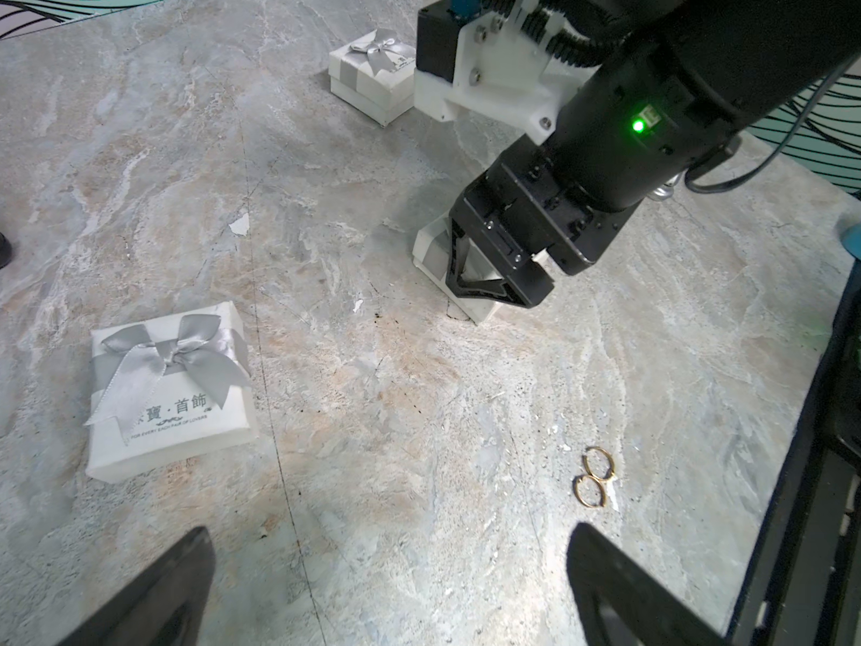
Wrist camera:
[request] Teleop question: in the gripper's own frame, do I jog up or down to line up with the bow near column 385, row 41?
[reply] up
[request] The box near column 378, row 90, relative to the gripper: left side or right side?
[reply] left
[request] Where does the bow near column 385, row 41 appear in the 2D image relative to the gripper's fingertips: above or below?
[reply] above
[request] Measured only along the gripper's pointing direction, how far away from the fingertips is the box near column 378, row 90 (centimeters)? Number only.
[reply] 33.4
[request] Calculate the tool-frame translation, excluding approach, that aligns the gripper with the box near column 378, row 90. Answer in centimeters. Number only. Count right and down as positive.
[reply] [-1.2, -12.1]
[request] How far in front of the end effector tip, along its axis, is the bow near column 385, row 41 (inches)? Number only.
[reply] 14.7
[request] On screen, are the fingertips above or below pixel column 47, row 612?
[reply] above
